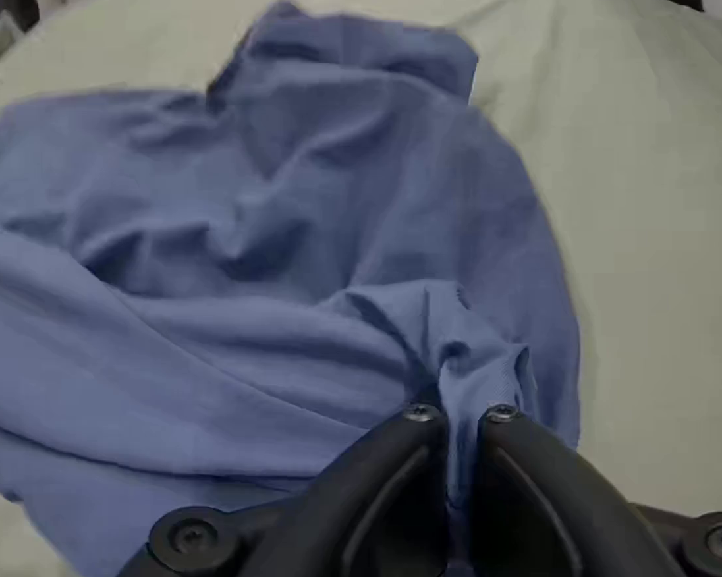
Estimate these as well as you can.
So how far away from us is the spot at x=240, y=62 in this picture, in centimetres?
Close to 20.3 cm.
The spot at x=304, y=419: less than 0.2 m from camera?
Yes.
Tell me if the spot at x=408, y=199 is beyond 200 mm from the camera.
No.
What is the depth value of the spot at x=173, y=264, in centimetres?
Looks like 15.5 cm.
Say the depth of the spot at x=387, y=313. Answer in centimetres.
Its depth is about 12.0 cm.
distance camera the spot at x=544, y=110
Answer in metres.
I'd say 0.206 m.
